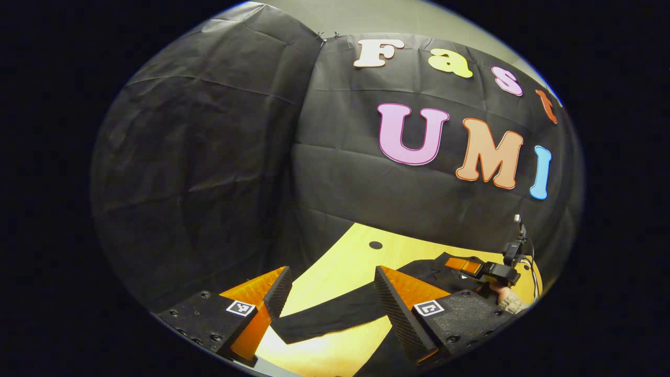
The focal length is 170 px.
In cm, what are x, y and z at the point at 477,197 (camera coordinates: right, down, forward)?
(63.7, 3.6, 53.8)

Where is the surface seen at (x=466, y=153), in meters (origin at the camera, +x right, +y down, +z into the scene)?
(0.568, -0.181, 0.530)

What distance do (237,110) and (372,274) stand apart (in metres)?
0.751

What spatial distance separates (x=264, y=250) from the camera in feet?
2.375

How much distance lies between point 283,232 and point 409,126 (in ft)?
2.932

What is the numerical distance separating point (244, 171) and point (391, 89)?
2.580 feet

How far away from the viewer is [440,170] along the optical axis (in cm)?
60.9

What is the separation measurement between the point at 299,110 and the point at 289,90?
0.510 ft

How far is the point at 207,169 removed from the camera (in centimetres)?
41.1

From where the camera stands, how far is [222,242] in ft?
1.563

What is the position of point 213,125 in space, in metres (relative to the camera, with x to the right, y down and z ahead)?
(-0.389, -0.236, 0.386)

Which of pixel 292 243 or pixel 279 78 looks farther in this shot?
pixel 292 243

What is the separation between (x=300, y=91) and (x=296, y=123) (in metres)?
0.219

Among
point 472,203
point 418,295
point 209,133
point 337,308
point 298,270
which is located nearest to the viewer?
point 418,295

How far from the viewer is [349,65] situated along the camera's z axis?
26.97 inches

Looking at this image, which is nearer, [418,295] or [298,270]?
[418,295]

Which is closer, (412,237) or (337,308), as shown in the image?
(337,308)

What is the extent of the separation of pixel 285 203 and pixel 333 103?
670 millimetres

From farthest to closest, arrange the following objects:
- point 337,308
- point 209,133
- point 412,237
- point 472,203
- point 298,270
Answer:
point 298,270 > point 412,237 > point 472,203 > point 209,133 > point 337,308

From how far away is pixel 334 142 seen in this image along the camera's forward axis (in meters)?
0.808

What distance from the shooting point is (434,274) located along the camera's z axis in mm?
391

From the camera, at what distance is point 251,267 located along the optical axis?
62.7 centimetres

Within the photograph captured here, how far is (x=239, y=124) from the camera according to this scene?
0.488 meters
